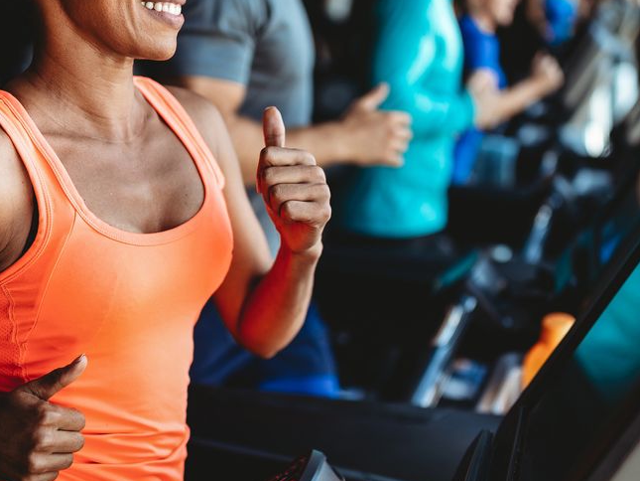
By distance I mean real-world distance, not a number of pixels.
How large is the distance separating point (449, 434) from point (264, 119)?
62 cm

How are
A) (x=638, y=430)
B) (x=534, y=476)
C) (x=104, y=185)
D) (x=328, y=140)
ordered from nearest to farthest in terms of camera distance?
(x=638, y=430)
(x=534, y=476)
(x=104, y=185)
(x=328, y=140)

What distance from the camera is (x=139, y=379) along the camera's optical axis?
1.12 m

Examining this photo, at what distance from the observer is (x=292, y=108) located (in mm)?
2119

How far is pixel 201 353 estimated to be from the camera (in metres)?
1.91

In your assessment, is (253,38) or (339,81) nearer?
(253,38)

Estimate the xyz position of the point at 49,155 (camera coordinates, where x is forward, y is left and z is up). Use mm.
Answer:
(1026, 259, 81)

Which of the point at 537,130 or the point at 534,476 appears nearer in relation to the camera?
the point at 534,476

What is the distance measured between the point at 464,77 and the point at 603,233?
3.56 metres

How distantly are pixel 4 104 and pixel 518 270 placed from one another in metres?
1.71

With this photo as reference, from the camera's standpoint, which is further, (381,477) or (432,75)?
(432,75)

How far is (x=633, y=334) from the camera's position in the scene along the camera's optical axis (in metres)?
0.88

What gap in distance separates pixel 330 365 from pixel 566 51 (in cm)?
701

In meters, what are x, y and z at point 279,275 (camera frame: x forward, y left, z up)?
(1.29, 0.05, -0.04)

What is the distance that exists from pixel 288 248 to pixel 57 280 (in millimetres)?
307

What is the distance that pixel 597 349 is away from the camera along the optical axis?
3.15 feet

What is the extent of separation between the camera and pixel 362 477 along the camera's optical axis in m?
1.44

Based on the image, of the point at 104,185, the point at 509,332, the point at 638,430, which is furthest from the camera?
the point at 509,332

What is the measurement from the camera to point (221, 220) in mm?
1193

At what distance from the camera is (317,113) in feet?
22.7

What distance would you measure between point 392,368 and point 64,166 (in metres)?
1.33

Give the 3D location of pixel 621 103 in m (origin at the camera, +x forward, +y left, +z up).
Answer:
(9.00, -2.52, 1.14)

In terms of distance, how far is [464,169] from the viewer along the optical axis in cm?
477
